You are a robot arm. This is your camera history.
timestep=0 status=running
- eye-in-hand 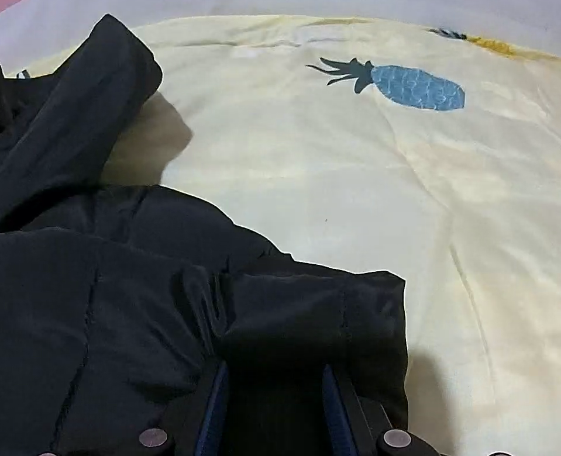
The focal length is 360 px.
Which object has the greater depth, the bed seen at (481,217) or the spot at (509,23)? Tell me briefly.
Probably the spot at (509,23).
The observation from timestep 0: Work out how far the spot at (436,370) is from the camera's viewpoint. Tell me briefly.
About 12.7 cm from the camera.
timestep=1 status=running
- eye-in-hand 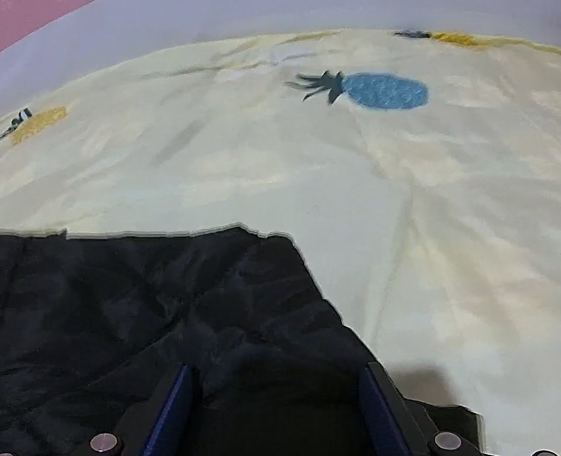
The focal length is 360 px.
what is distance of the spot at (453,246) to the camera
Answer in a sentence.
The spot at (453,246) sits about 21.0 cm away.
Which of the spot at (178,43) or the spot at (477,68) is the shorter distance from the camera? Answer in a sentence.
The spot at (477,68) is nearer.
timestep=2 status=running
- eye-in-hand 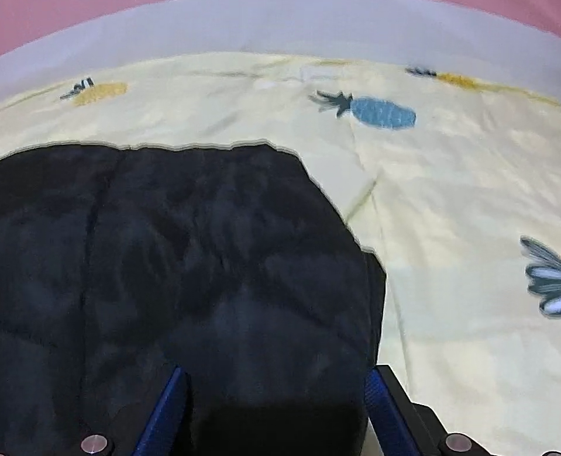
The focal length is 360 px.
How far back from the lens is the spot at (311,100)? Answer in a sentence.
That's 55.1 cm.
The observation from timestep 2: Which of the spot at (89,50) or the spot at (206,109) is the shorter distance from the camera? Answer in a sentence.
It looks like the spot at (206,109) is nearer.
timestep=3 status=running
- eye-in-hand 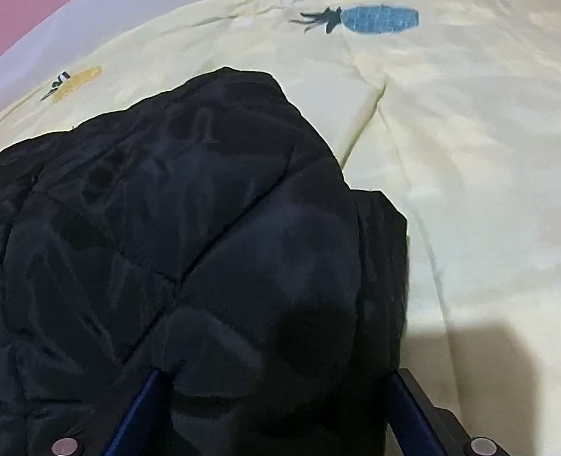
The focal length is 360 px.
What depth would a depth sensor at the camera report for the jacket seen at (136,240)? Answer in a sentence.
I'd estimate 13.0 cm.
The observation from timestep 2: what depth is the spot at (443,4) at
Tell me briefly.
Around 58.8 cm.
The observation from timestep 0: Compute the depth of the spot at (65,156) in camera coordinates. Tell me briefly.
Around 16.0 cm.
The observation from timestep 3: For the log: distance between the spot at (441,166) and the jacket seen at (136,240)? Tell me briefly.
About 17.2 cm.
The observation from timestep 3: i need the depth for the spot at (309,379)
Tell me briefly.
8.9 cm.
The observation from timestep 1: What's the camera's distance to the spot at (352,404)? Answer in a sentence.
Its depth is about 10.6 cm.
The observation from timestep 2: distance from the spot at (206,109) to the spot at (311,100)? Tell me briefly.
16.3 cm or so.
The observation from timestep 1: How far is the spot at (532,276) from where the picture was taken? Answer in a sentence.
The depth is 18.4 cm.
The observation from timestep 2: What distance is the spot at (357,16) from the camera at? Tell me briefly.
Around 63.1 cm.
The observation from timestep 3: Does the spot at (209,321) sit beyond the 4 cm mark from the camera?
Yes
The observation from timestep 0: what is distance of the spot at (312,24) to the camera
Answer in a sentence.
It's roughly 48.1 cm from the lens.
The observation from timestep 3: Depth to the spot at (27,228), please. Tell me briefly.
13.5 cm from the camera.
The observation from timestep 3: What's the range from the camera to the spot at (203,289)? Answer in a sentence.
That's 10.8 cm.
